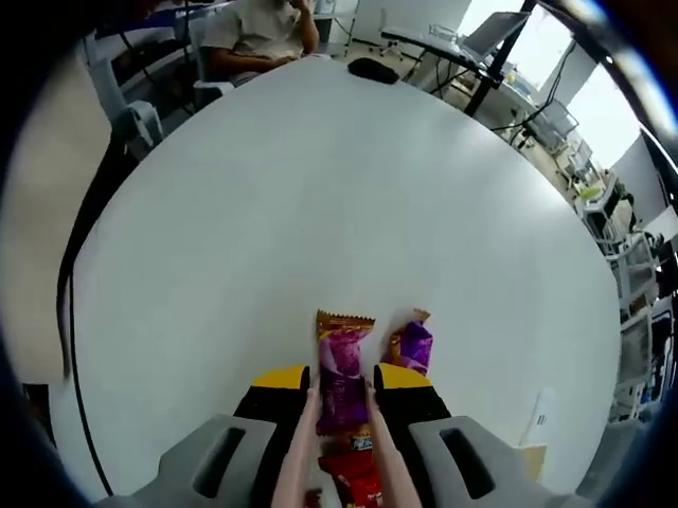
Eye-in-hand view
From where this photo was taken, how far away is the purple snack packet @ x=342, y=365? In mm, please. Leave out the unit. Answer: 127
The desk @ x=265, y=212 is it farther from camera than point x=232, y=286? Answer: yep
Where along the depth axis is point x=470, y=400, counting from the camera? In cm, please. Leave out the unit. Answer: 14.3
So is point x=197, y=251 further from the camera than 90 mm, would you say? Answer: yep
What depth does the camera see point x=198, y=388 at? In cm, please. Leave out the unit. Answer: 11.8
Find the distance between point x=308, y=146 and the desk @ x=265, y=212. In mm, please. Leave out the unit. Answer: 94
